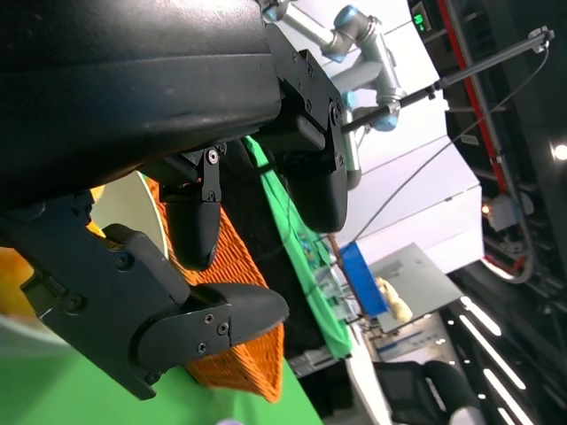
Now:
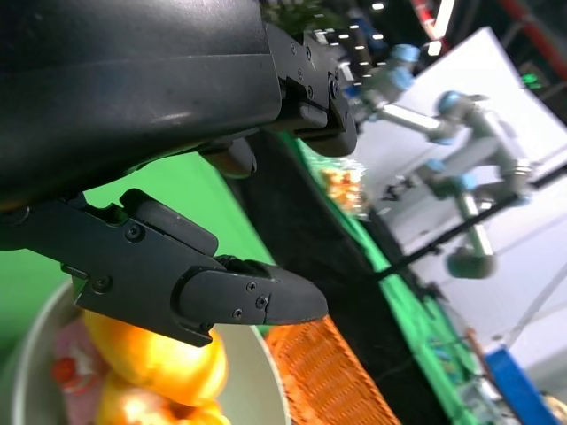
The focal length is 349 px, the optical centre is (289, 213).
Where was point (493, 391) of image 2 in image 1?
[340, 276]
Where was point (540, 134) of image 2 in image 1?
[415, 69]
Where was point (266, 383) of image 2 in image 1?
[149, 217]
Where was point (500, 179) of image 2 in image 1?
[375, 104]
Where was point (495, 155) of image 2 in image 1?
[376, 80]
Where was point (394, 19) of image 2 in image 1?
out of view
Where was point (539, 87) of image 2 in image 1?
[423, 30]
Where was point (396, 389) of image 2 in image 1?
[264, 271]
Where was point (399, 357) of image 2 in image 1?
[269, 244]
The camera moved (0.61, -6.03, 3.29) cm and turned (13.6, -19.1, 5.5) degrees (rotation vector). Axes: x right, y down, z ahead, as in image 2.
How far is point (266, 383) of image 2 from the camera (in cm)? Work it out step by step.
In image 1: (149, 217)
Lens distortion: small
With the camera's turn undone = (149, 217) rotated by (-13.6, 19.1, -5.5) degrees = (275, 307)
Parallax in y = 307 − 383 = -76 px
Pixels from centre = 307 − 213 = 94 px
Depth = (focal length × move down − pixels from centre × move ahead) / parallax = (349 × (-6.03) − 94 × 3.29) / (-76) = (-2104.47 − 309.26) / (-76) = -2413.73 / (-76) = 31.8 cm
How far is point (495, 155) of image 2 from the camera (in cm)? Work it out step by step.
In image 1: (376, 80)
Lens distortion: small
With the camera's turn undone = (376, 80) rotated by (-13.6, 19.1, -5.5) degrees = (494, 143)
Parallax in y = 143 − 155 = -12 px
Pixels from centre = 143 − 213 = -70 px
Depth = (focal length × move down − pixels from centre × move ahead) / parallax = (349 × (-6.03) − (-70) × 3.29) / (-12) = (-2104.47 − (-230.3)) / (-12) = -1874.17 / (-12) = 156.2 cm
